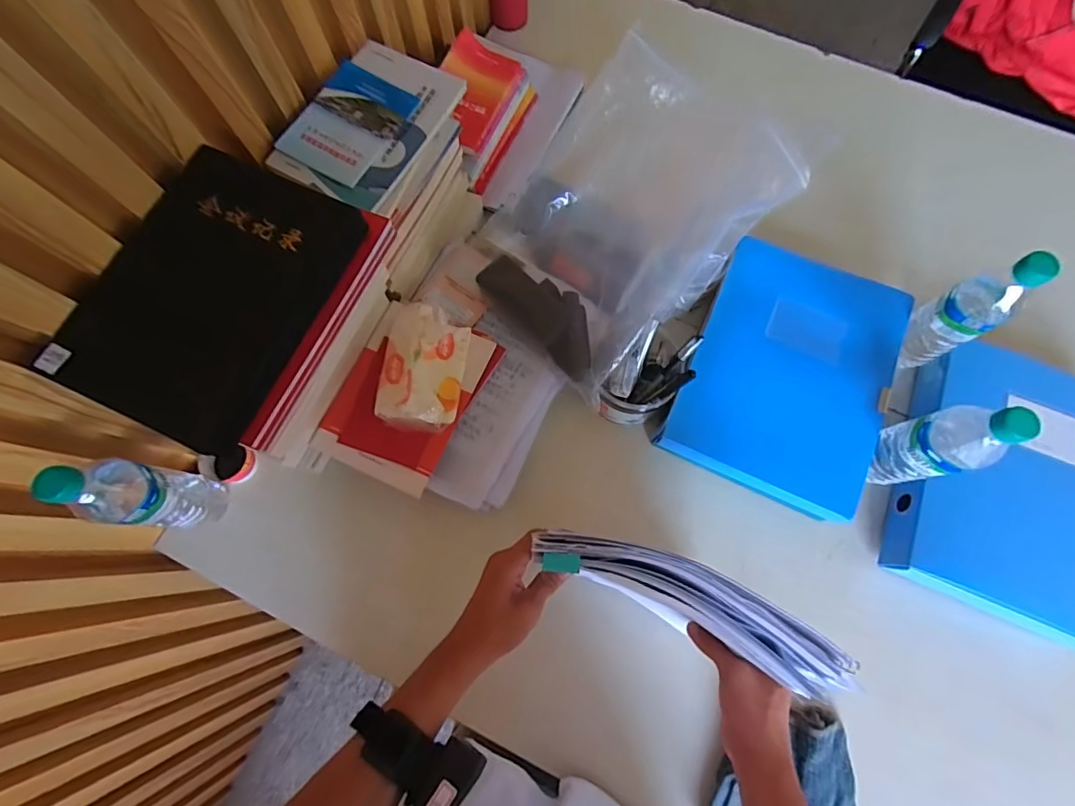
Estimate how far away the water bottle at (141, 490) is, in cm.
54.2
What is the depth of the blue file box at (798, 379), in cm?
63.3
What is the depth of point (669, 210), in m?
0.540
